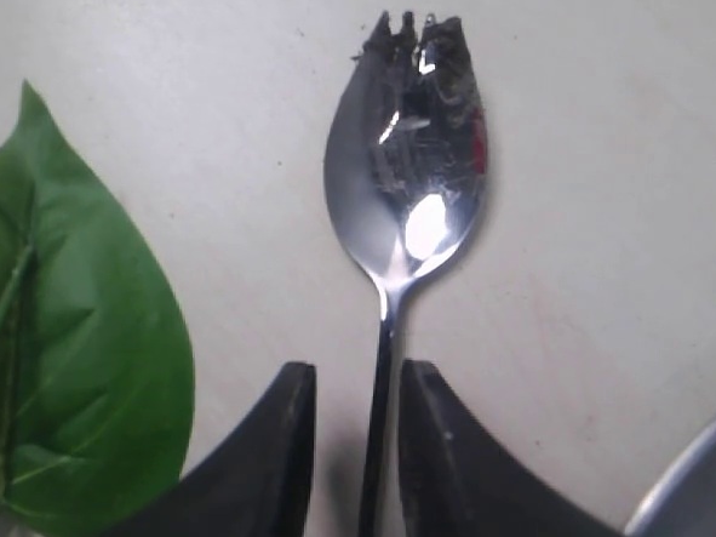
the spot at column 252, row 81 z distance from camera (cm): 15.7
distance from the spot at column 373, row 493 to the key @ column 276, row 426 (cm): not found
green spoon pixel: no green spoon in this image
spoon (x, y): column 406, row 186
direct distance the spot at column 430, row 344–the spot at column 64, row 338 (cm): 8.6
